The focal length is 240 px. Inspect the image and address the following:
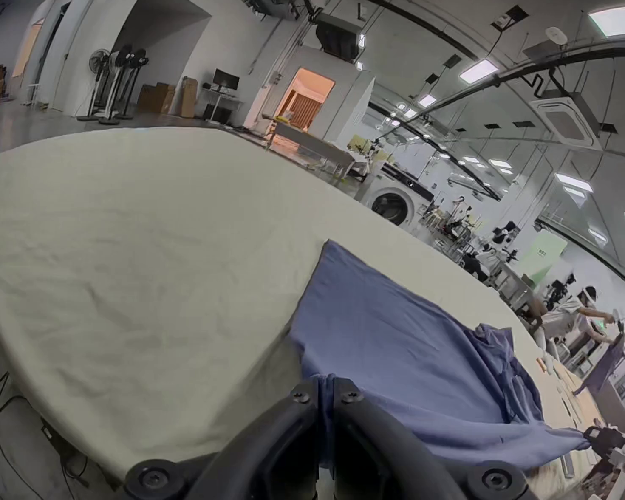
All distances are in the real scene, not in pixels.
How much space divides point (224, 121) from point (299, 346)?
20.954 feet

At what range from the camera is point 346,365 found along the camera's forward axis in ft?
0.83

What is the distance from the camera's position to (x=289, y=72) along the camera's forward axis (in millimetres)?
5752

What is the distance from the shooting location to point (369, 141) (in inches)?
283.94

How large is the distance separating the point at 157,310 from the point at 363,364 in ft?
0.78

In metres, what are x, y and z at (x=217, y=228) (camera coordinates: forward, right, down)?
(0.358, -0.148, -0.035)

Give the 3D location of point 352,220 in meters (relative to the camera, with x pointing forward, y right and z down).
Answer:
(0.774, 0.130, -0.098)

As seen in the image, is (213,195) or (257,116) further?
(257,116)

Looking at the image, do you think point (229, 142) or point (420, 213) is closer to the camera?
point (229, 142)

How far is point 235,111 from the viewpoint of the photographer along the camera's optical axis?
18.439ft

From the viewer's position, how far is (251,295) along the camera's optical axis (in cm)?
27.8

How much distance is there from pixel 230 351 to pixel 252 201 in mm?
368

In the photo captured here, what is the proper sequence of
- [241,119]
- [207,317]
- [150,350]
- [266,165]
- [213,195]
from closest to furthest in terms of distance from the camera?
[150,350] < [207,317] < [213,195] < [266,165] < [241,119]

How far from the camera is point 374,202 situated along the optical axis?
7.268 feet

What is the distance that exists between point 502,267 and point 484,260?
554 millimetres

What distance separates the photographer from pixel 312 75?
5.91 metres

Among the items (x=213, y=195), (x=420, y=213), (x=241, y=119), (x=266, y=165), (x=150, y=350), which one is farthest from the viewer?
(x=241, y=119)

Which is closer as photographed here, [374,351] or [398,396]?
[398,396]

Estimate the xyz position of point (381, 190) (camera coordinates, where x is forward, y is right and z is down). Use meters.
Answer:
(2.127, 0.630, -0.563)

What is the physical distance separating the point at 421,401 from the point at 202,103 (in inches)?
258.81

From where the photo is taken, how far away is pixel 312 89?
20.843 ft

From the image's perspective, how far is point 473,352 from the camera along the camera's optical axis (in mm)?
378

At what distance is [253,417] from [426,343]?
32.4cm
